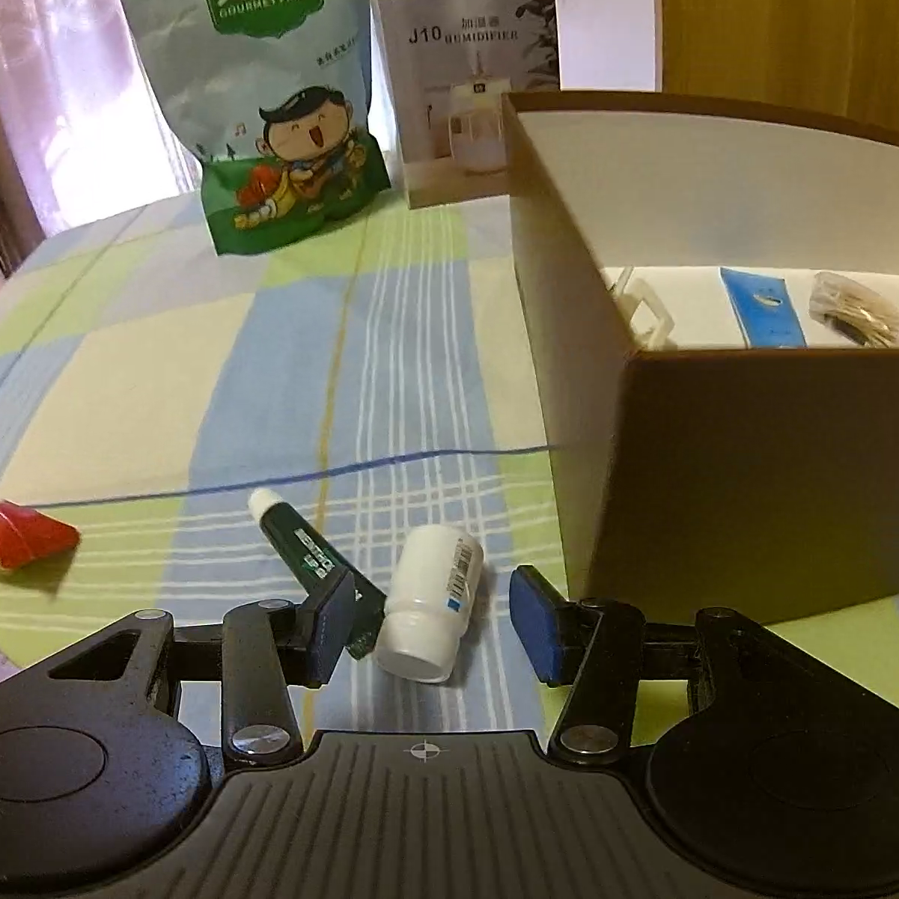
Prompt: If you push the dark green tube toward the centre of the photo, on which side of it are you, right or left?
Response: Left

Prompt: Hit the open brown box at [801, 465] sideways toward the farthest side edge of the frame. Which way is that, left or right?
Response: Left

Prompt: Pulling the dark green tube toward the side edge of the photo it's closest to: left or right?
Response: Left

